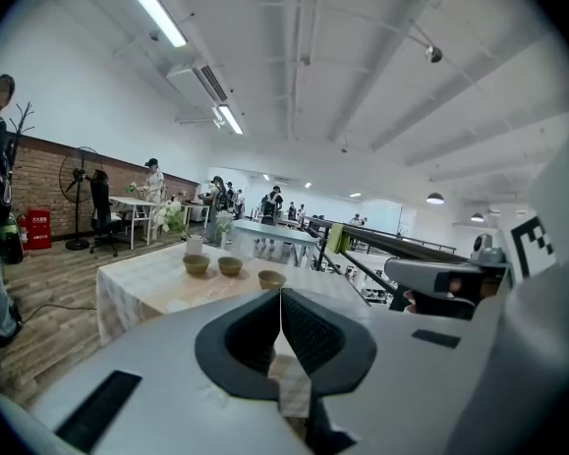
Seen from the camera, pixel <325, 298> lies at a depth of nine centimetres.
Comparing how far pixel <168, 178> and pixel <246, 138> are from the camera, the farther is pixel <246, 138>.
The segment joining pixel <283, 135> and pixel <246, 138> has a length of one hundred nineteen centimetres.
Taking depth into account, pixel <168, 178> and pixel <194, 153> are one hundred ten centimetres apart.
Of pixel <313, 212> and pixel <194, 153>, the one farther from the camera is pixel <313, 212>.
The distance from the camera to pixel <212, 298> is forty-one centimetres.
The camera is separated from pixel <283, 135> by four hundred two centimetres.
